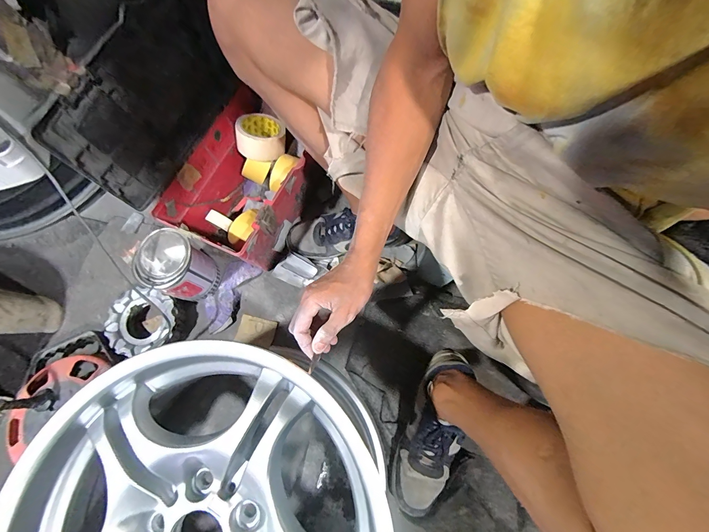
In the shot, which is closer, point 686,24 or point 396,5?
point 686,24

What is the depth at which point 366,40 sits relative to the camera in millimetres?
355

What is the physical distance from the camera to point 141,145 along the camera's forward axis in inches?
20.38

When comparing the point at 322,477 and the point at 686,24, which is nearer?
the point at 686,24

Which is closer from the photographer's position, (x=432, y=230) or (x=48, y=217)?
(x=432, y=230)

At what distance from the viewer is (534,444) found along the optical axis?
29.1 cm

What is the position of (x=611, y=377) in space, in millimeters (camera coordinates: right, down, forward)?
(193, 84, 231)

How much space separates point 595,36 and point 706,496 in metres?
0.250

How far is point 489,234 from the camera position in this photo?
333 mm

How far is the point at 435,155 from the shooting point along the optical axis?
0.380m

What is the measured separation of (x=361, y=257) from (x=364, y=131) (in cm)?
16.2

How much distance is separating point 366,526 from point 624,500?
0.938 feet

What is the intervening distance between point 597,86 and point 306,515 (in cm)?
67.3

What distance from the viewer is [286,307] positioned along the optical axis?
0.653 meters

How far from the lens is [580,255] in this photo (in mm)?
268

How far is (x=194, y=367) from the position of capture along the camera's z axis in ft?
1.399

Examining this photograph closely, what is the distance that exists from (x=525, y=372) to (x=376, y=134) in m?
0.391

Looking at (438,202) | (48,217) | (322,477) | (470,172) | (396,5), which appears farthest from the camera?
(48,217)

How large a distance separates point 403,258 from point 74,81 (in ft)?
1.916

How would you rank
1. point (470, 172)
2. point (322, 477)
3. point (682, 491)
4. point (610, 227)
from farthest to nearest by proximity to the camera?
point (322, 477) > point (470, 172) > point (610, 227) > point (682, 491)

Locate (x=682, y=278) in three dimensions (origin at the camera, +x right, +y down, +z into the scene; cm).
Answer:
(27.3, 1.1, 25.6)

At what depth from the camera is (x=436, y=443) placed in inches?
19.42

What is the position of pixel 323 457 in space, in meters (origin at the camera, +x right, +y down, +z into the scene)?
(-0.057, 0.349, 0.563)
